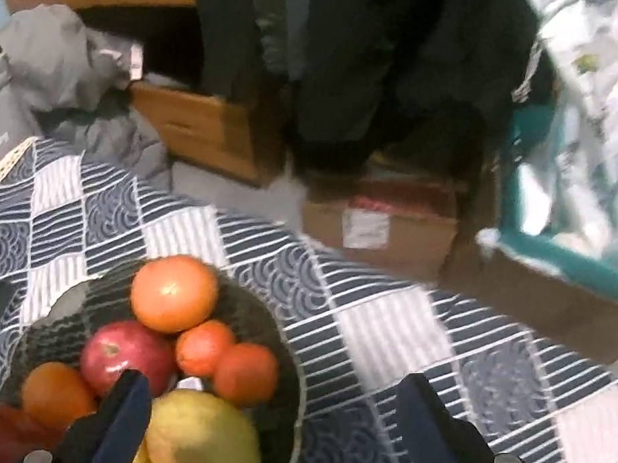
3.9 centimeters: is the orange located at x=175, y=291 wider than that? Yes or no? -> yes
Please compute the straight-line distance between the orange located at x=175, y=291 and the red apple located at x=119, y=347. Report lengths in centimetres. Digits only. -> 5.8
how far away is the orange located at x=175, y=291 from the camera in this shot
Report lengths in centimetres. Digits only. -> 28.2
